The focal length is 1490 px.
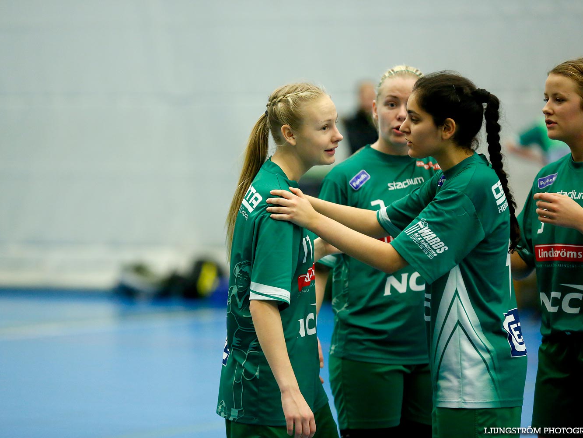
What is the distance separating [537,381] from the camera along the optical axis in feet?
20.0

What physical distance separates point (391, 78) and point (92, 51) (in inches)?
684

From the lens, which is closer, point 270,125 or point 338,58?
point 270,125

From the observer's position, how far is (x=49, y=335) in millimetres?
16663

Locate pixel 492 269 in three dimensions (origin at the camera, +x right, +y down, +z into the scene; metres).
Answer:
(0.68, 0.17, 5.05)

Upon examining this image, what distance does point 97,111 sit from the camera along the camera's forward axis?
77.8 feet

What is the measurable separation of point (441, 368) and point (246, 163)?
1.04 metres

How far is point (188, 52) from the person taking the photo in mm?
22854

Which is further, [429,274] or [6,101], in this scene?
[6,101]

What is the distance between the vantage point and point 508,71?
19.9 m

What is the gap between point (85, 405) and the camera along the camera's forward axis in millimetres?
11034

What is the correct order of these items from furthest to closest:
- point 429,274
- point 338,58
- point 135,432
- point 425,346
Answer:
point 338,58 > point 135,432 > point 425,346 > point 429,274

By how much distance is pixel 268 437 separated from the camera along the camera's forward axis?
4859 mm

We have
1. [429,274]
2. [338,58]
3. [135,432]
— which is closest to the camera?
[429,274]

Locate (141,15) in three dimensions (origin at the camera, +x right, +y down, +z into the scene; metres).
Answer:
(-2.33, -3.15, 23.05)

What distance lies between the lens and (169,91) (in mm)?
23119

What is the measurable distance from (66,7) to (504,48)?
7.57 m

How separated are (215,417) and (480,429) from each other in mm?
5734

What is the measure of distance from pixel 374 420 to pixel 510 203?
1494mm

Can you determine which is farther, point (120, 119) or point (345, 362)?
point (120, 119)

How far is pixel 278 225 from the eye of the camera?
475 centimetres

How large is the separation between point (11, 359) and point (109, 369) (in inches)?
53.5

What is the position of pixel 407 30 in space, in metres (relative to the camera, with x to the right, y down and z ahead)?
(1.64, -2.65, 20.96)
